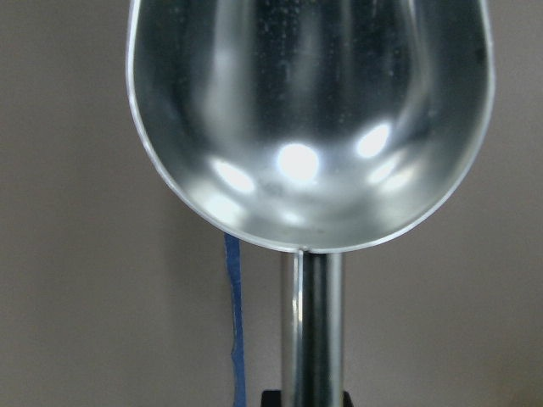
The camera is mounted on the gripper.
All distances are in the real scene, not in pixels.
What distance separates point (459, 15) from point (57, 58)? Roughly is fine.

22 centimetres

Range to point (459, 15)? Roughly is fine.

12 centimetres

Which one's nearer, point (6, 145) or point (371, 289)?

Point (6, 145)

Camera-to-point (57, 58) range? Roughly is fine.

24 centimetres

Tell me how far into the scene point (512, 61) sits, measured from the camera. Roughly is fine.

26 centimetres

Where along the depth axis is point (201, 94), counting from the camera? Roughly is fine.

13 centimetres

